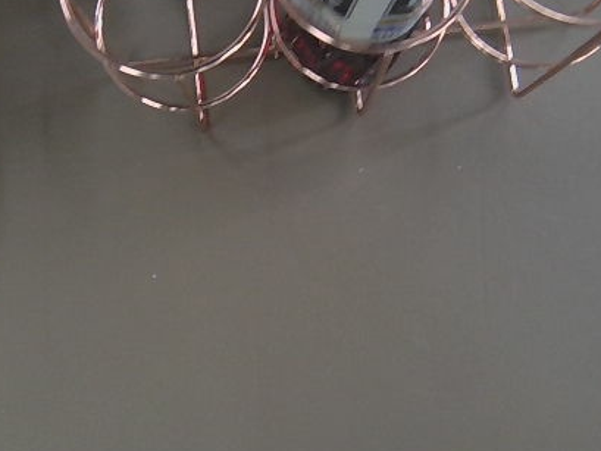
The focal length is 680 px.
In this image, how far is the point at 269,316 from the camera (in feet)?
1.268

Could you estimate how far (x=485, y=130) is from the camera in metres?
0.396

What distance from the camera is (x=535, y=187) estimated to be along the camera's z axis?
0.395 m

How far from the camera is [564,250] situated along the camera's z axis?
1.291 feet

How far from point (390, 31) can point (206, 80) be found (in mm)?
136

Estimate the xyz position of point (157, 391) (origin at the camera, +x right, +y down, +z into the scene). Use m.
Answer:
(-0.080, 0.094, 0.382)

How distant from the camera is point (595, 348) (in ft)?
1.282

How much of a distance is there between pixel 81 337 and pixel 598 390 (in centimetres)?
29.1

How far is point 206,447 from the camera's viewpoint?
381 millimetres

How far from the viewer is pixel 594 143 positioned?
1.304 ft

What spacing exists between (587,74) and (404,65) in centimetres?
10.4

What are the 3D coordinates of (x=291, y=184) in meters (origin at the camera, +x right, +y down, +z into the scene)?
(-0.005, -0.024, 0.391)

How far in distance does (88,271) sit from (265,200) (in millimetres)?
108

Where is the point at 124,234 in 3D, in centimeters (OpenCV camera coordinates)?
(-10.1, 0.5, 38.7)

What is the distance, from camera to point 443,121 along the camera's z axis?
39.6cm

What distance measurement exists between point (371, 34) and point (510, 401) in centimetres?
22.0

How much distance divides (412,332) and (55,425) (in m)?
0.207

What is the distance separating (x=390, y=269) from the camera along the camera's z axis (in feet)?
1.280
